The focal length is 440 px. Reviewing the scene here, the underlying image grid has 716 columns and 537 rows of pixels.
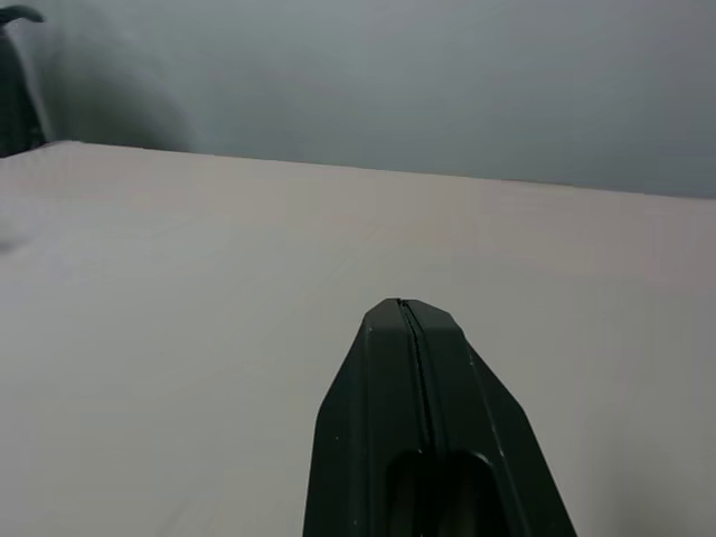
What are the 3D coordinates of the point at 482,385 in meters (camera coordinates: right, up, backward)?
(0.020, -0.018, -0.068)

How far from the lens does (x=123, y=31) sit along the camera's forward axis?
0.84 m

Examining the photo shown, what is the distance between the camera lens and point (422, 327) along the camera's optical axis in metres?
0.08

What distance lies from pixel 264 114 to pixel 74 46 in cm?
43.2

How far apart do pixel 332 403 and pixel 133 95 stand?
102.0 centimetres

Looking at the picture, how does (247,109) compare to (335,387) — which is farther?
(247,109)

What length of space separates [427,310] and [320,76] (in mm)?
802

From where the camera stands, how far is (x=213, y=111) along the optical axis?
866 mm

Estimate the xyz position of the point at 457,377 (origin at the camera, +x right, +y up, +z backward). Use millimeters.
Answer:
(16, -17, -68)

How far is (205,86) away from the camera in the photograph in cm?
84.9

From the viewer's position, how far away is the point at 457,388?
0.07 metres

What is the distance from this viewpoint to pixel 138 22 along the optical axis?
828 mm

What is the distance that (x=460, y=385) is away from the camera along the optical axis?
0.07 metres

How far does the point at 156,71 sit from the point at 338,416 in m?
0.98

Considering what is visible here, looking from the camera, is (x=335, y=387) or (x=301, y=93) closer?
(x=335, y=387)

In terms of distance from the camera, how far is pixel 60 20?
871 millimetres

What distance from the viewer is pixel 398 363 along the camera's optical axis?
69mm

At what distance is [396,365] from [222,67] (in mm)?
889

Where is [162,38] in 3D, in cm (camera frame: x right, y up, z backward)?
(-36.0, 43.6, -82.9)
